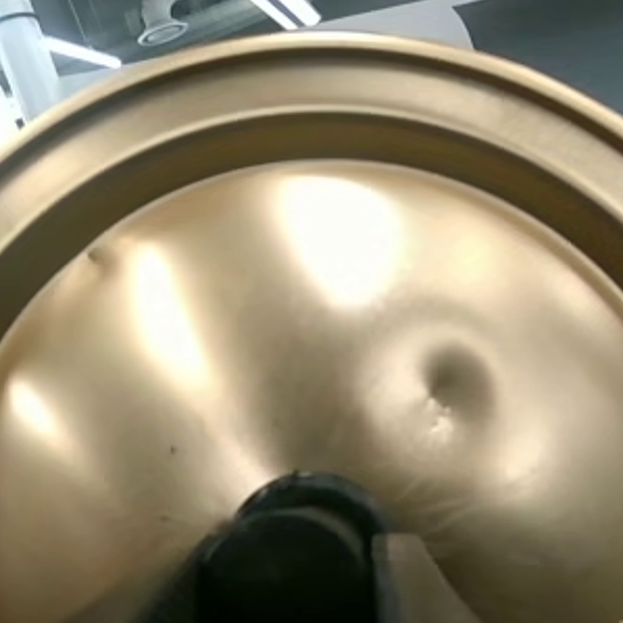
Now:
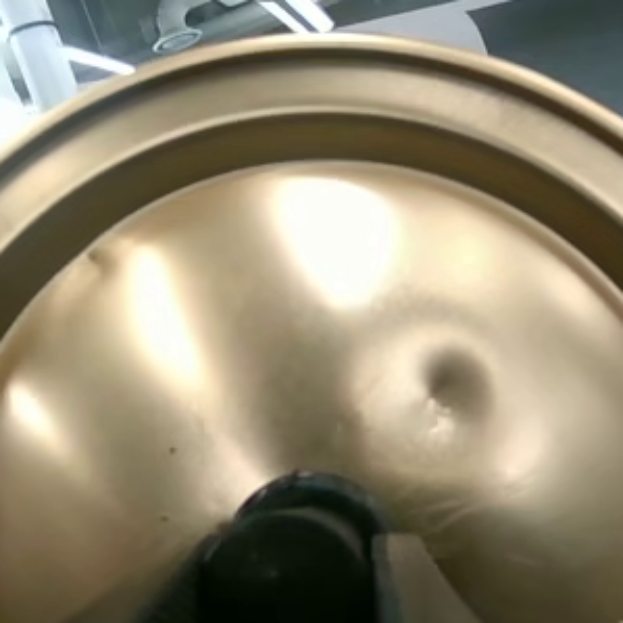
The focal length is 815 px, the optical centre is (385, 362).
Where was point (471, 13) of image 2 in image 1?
[458, 8]
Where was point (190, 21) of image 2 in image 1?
[176, 14]
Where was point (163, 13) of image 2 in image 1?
[148, 5]
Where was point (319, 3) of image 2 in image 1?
out of view
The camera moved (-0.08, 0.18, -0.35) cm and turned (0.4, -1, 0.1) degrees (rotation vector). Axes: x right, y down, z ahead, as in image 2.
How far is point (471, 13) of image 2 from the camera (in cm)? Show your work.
Same point in image 1: (458, 8)
Lens distortion: small
Without the rotation = (458, 8) rotated by (-0.4, 1, -0.1) degrees = (472, 14)
Disparity in x = 472 - 471 = 1 px, too small to triangulate
Depth by eye ≈ 62.6 cm
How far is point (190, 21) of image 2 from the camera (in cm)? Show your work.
Same point in image 1: (176, 14)
Lens distortion: small
Without the rotation = (176, 14) rotated by (-0.4, 1, -0.1) degrees = (191, 23)
Disparity in y = 23 - 21 = 2 px, too small to triangulate
Depth by eye ≈ 433.4 cm
